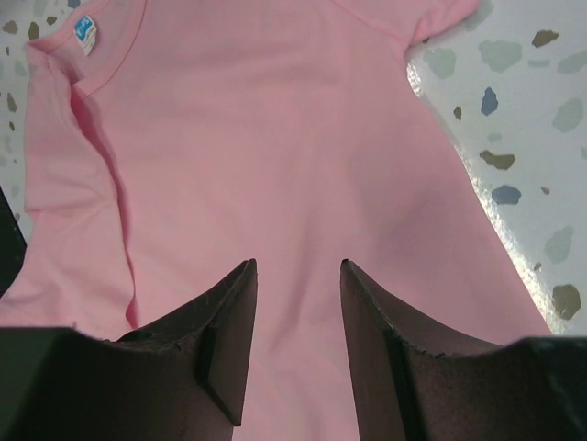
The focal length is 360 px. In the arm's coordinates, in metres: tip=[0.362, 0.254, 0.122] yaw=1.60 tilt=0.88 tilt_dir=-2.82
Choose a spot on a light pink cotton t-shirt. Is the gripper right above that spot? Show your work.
Light pink cotton t-shirt: pixel (223, 132)
Spot straight below the gripper: (350, 244)
Gap right in the picture ≈ -0.099 m
Gap up in the picture ≈ 0.084 m
Picture right, in the arm's axes = (cos(yaw), sin(yaw)) = (cos(1.60), sin(1.60)) = (-0.029, 1.000)
Picture up, in the arm's axes = (-sin(yaw), cos(yaw)) = (-1.000, -0.029)
Move = gap right * picture right + gap up * picture up = -0.099 * (-0.029, 1.000) + 0.084 * (-1.000, -0.029) = (-0.081, -0.101) m
Target = tip + move = (0.362, 0.254) + (-0.081, -0.101) = (0.281, 0.153) m
Length of the move = sqrt((-0.081)^2 + (-0.101)^2) = 0.129 m
Lined up (within 0.02 m)? 0.129 >= 0.02, so no
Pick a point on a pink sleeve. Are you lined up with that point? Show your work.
Pink sleeve: pixel (74, 280)
Spot straight below the gripper: (350, 244)
Gap right in the picture ≈ -0.272 m
Gap up in the picture ≈ -0.045 m
Picture right, in the arm's axes = (cos(yaw), sin(yaw)) = (cos(1.60), sin(1.60)) = (-0.029, 1.000)
Picture up, in the arm's axes = (-sin(yaw), cos(yaw)) = (-1.000, -0.029)
Move = gap right * picture right + gap up * picture up = -0.272 * (-0.029, 1.000) + (-0.045) * (-1.000, -0.029) = (0.053, -0.271) m
Target = tip + move = (0.362, 0.254) + (0.053, -0.271) = (0.415, -0.017) m
Length of the move = sqrt(0.053^2 + (-0.271)^2) = 0.276 m
Lined up (within 0.02 m)? 0.276 >= 0.02, so no
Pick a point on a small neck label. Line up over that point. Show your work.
Small neck label: pixel (84, 29)
Spot straight below the gripper: (350, 244)
Gap right in the picture ≈ -0.238 m
Gap up in the picture ≈ 0.184 m
Picture right, in the arm's axes = (cos(yaw), sin(yaw)) = (cos(1.60), sin(1.60)) = (-0.029, 1.000)
Picture up, in the arm's axes = (-sin(yaw), cos(yaw)) = (-1.000, -0.029)
Move = gap right * picture right + gap up * picture up = -0.238 * (-0.029, 1.000) + 0.184 * (-1.000, -0.029) = (-0.177, -0.243) m
Target = tip + move = (0.362, 0.254) + (-0.177, -0.243) = (0.185, 0.011) m
Length of the move = sqrt((-0.177)^2 + (-0.243)^2) = 0.301 m
Lined up to begin with (within 0.02 m)? 0.301 >= 0.02, so no
